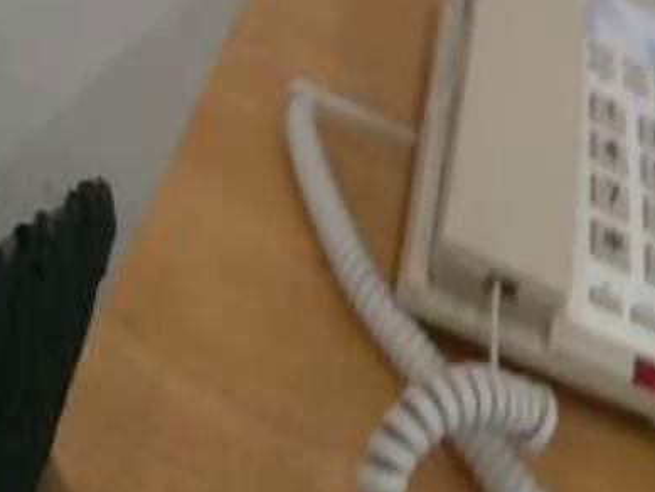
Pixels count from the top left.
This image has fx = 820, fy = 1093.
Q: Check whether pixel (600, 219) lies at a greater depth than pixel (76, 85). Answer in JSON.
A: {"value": false}
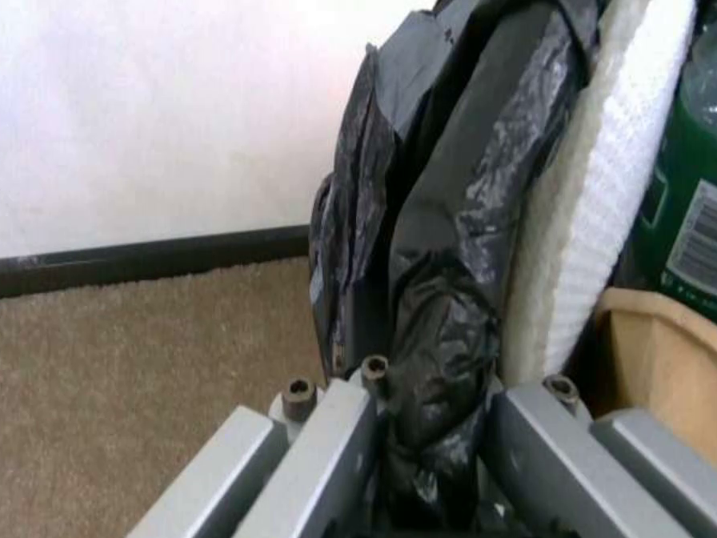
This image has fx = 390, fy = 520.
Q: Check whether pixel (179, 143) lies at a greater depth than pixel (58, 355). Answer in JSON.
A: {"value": false}
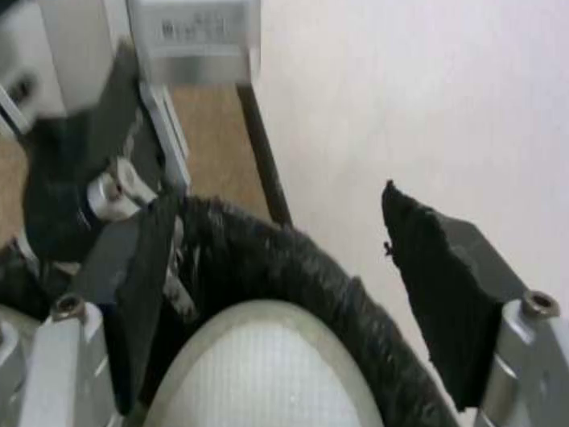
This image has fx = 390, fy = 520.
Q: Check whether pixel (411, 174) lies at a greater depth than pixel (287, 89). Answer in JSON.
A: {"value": false}
